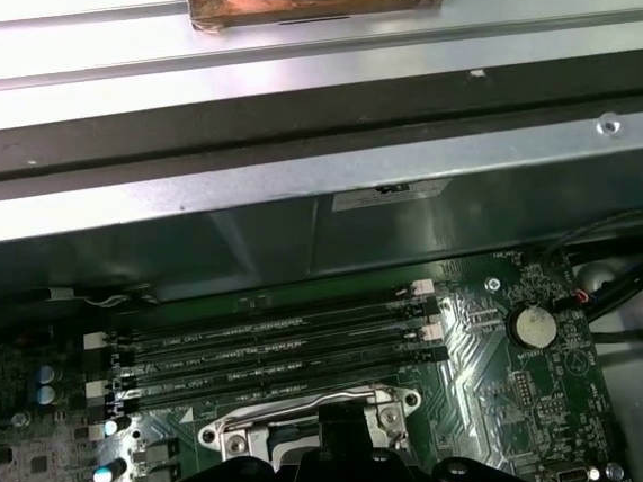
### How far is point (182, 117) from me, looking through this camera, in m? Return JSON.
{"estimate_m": 0.07}

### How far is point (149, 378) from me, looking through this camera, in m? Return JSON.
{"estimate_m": 0.20}

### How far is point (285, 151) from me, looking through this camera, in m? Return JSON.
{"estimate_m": 0.07}

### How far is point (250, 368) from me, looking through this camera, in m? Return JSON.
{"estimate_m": 0.21}

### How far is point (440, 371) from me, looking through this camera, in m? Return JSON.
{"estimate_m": 0.21}

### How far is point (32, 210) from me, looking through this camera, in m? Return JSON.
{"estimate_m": 0.07}

